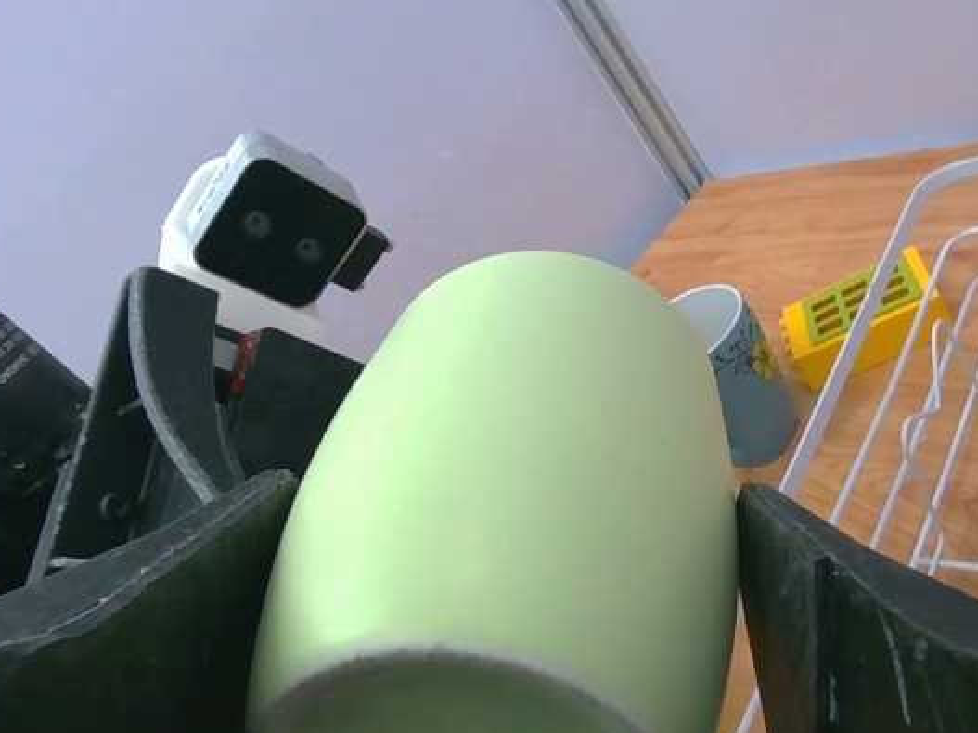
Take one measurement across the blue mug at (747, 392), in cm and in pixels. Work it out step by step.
Physical size ≈ 11.9 cm
Edge pixels: (707, 285), (773, 459)
Size in pixels = √((773 − 707)² + (459 − 285)²) = 186 px
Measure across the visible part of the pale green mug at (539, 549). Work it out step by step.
Physical size ≈ 6.9 cm
Edge pixels: (279, 549), (733, 549)
Size in pixels = 733 − 279 = 454 px
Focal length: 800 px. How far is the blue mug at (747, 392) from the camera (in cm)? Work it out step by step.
Distance = focal length × physical size / size in pixels = 800 × 11.9 / 186 = 51.2 cm
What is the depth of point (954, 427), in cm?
45.0
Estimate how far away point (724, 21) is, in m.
0.722
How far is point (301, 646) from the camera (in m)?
0.100
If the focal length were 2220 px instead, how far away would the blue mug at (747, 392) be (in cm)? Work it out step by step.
Distance = focal length × physical size / size in pixels = 2220 × 11.9 / 186 = 142.0 cm
